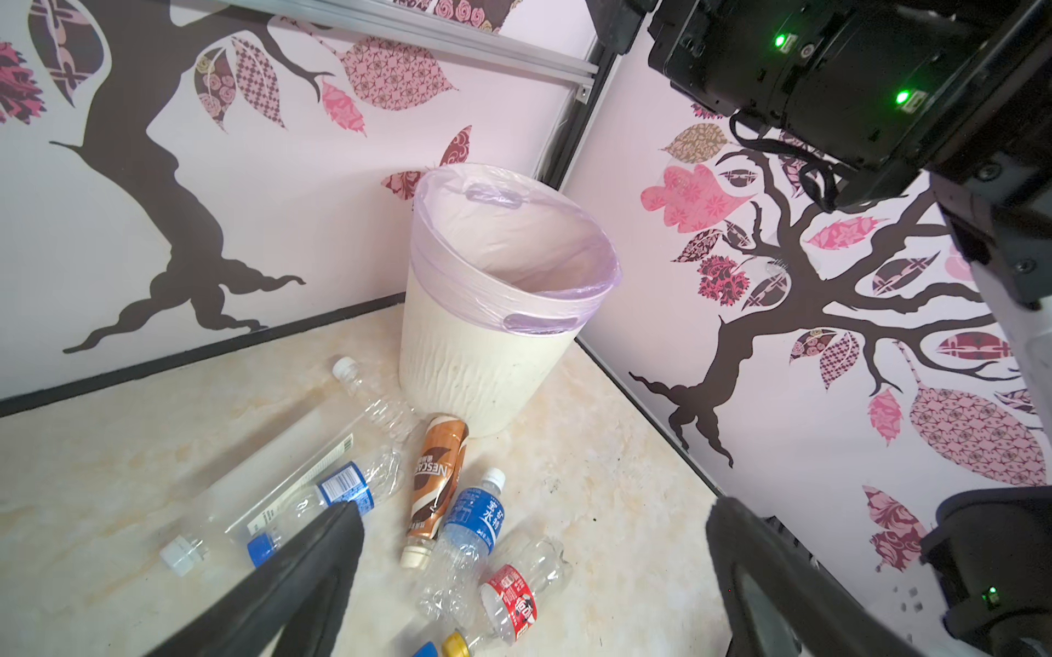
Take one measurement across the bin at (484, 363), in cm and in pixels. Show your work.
Real span ≈ 35.4 cm
Edge pixels: (401, 387), (552, 190)
Span in pixels = √((552 - 401)² + (387 - 190)²) = 248 px
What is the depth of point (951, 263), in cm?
45.2
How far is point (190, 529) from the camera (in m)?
0.38
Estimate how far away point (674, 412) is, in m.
0.77
